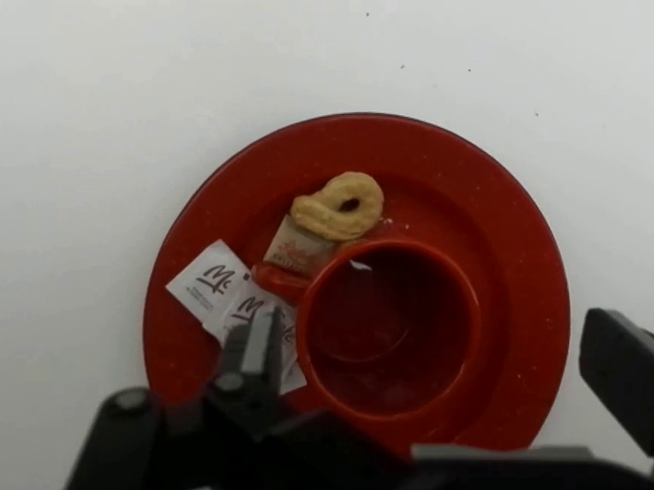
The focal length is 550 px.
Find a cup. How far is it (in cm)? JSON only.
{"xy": [386, 303], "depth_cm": 34.1}
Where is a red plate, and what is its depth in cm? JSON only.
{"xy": [459, 203], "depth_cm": 32.9}
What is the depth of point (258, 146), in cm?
30.7
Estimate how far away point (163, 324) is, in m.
0.318
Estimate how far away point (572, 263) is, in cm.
35.8
